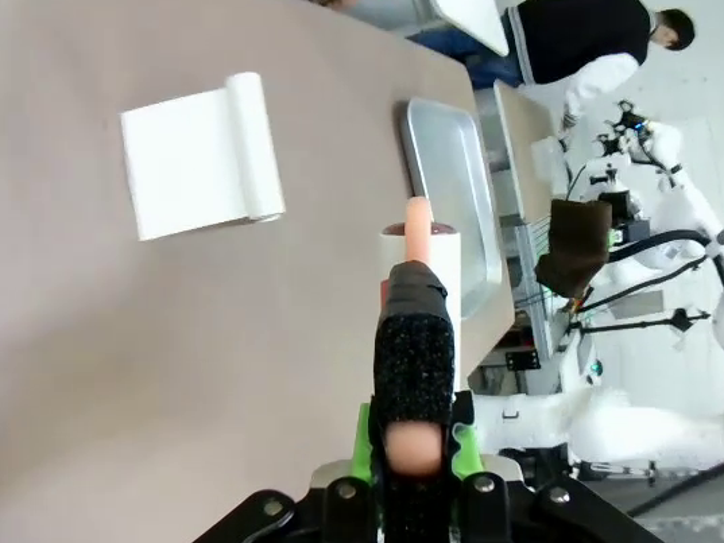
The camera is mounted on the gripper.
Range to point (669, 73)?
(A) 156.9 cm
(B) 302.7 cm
B
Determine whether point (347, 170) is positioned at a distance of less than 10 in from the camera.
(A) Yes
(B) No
B
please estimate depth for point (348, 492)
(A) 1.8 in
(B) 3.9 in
B
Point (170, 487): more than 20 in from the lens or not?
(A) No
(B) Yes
A
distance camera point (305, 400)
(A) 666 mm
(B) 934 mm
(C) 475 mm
C
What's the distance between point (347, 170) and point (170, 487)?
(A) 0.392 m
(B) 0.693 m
A
